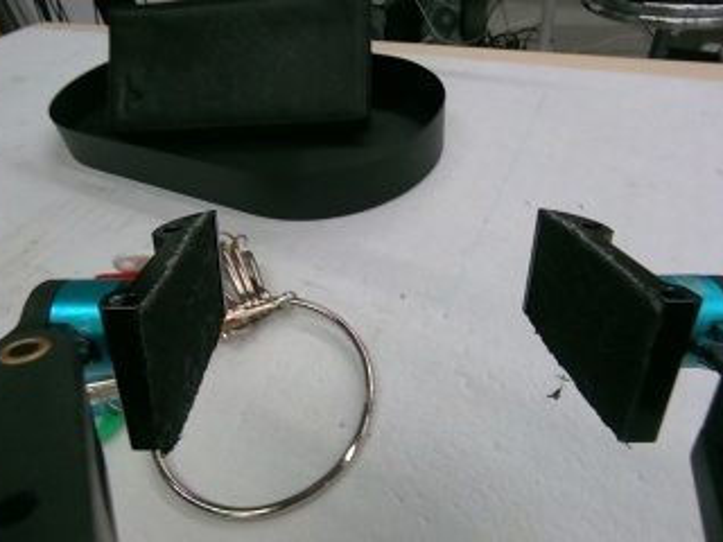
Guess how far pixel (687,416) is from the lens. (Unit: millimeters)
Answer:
Its depth is about 167 mm.
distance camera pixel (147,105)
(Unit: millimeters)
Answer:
Depth: 332 mm.
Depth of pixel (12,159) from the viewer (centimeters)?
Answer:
Approximately 35.3 cm.
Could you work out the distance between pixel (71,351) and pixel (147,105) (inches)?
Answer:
The distance is about 12.4 in.
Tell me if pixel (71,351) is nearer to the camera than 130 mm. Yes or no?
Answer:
Yes
